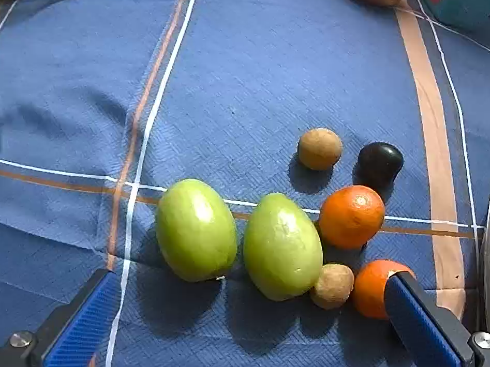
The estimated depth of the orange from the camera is 15.3 cm.
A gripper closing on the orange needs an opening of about 3.5 cm.
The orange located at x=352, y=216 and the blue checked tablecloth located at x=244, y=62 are 13.3 cm apart.
